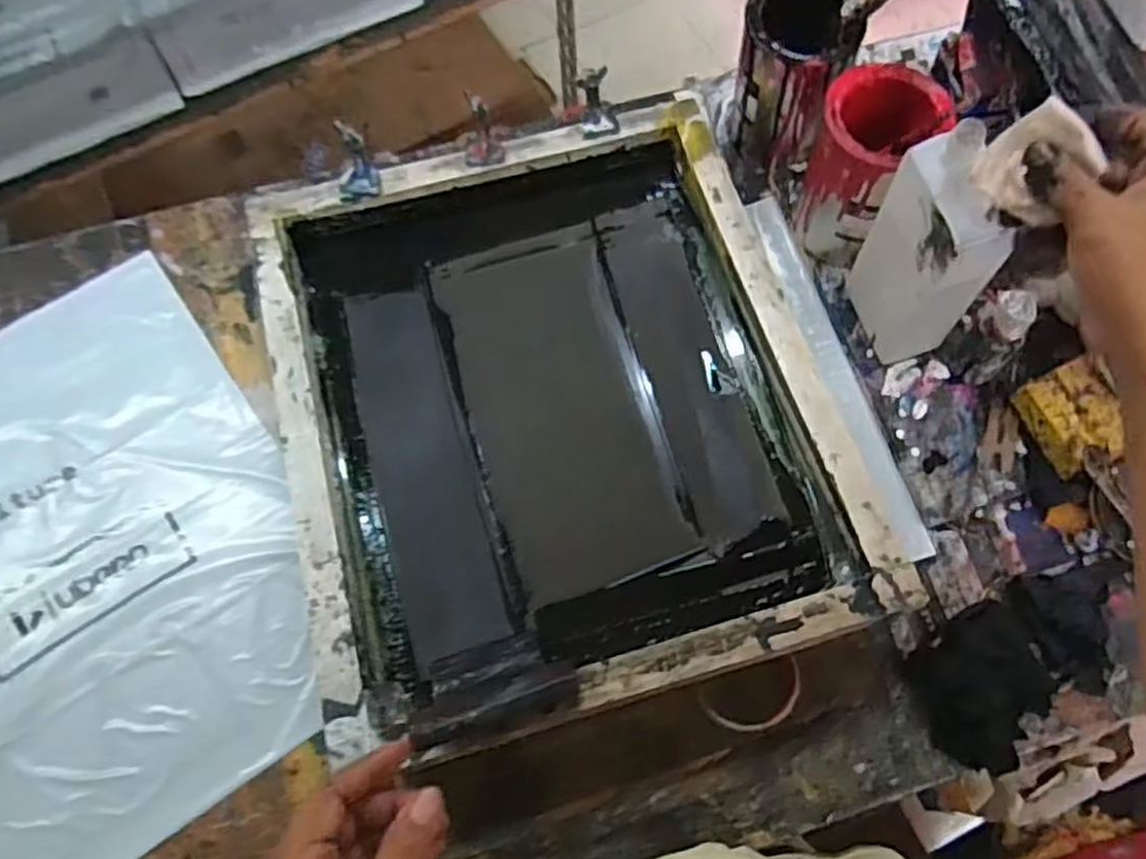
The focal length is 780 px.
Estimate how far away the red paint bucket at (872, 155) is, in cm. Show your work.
Endpoints: (935, 79), (804, 250)
Actual size ≈ 20.1 cm
Size in the image = √((935 − 804)² + (250 − 79)²) = 215 px
Distance from the camera = focal length × actual size ÷ size in the image = 780 × 20.1 ÷ 215 = 72.9 cm
